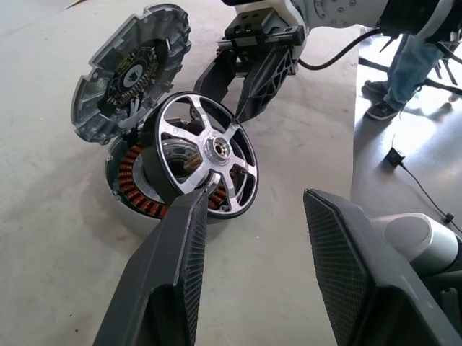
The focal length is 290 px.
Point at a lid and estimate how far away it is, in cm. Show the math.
Location: (137, 65)
Edges: (76, 131), (186, 14)
Size in pixels = √((186 − 76)² + (131 − 14)²) = 161 px
Real size ≈ 8.9 cm
Distance from the camera = focal length × real size ÷ size in pixels = 290 × 8.9 ÷ 161 = 16.0 cm
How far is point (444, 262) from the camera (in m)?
0.338
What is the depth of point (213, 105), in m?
0.202
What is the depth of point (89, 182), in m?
0.210
